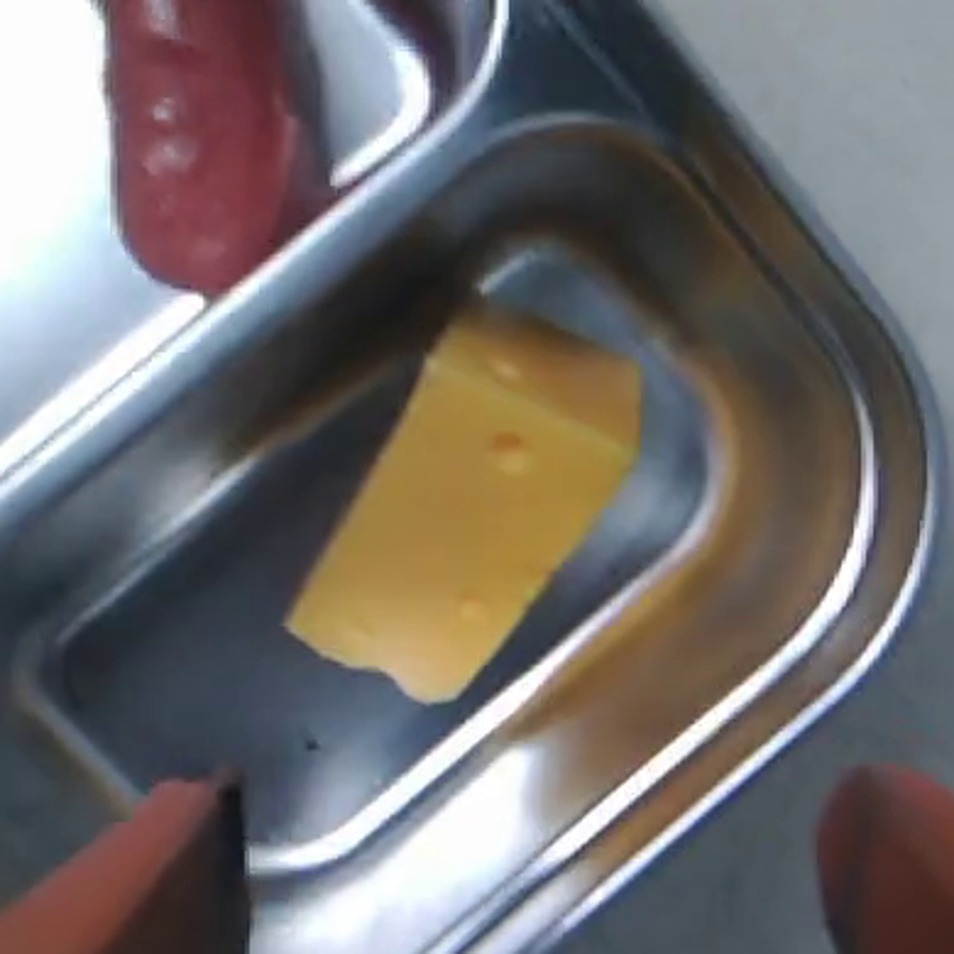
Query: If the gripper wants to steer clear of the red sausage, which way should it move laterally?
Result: right
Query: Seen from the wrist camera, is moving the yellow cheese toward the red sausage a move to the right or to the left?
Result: left
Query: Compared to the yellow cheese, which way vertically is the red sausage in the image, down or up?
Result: up
